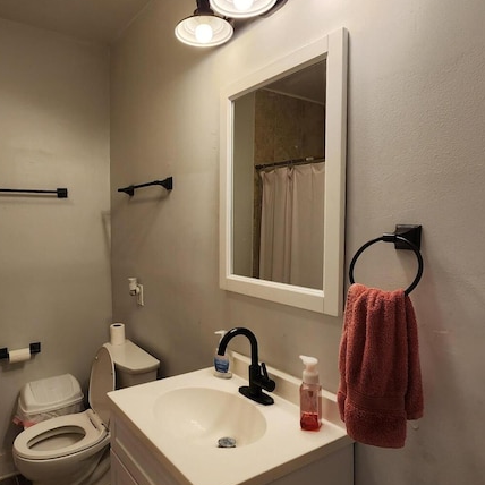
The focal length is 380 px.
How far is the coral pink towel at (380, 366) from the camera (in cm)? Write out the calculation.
Endpoints: (381, 290), (381, 448)
Physical span ≈ 34.3 cm
Apparent span = 448 − 290 = 158 px
Distance = focal length × physical span ÷ apparent span = 380 × 34.3 ÷ 158 = 82.5 cm
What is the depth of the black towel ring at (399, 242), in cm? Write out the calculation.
Endpoints: (349, 263), (424, 263)
Physical span ≈ 17.5 cm
Apparent span = 424 − 349 = 75 px
Distance = focal length × physical span ÷ apparent span = 380 × 17.5 ÷ 75 = 88.7 cm
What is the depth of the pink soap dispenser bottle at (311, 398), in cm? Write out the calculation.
Endpoints: (310, 356), (310, 431)
Physical span ≈ 20.5 cm
Apparent span = 431 − 356 = 75 px
Distance = focal length × physical span ÷ apparent span = 380 × 20.5 ÷ 75 = 103.9 cm
